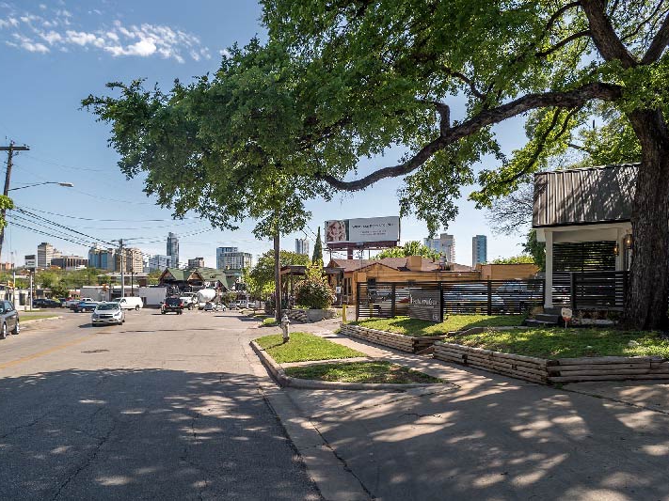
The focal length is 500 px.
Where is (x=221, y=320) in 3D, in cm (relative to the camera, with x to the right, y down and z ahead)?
(-857, 527, 3770)

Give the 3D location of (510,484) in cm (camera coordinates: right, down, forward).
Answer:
(152, 203, 437)

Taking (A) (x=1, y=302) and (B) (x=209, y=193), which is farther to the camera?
(A) (x=1, y=302)

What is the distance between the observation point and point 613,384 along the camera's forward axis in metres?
7.71

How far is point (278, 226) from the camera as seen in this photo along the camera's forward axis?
14.3 m

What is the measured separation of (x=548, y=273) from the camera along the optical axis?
1724 cm

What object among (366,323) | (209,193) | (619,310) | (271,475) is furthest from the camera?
(366,323)

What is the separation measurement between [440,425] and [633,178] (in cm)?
1497

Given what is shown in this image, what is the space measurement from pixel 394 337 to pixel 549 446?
30.6ft

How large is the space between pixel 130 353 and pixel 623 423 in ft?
42.8

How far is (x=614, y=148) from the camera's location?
2156 centimetres

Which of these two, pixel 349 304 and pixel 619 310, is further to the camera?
pixel 349 304

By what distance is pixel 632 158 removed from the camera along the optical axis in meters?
21.0

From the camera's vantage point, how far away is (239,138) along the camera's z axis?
963 cm

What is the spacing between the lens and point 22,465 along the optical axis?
186 inches

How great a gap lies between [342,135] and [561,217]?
936 centimetres

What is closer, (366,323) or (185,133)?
(185,133)

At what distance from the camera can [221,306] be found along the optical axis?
201 feet

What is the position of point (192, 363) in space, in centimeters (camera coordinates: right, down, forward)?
(-372, 295, 1298)

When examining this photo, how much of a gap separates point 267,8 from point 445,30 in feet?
14.1

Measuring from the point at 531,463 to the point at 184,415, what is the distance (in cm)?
455

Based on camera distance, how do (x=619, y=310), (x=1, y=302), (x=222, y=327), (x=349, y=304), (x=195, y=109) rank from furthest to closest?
(x=349, y=304)
(x=222, y=327)
(x=1, y=302)
(x=619, y=310)
(x=195, y=109)

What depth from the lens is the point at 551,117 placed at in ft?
53.2
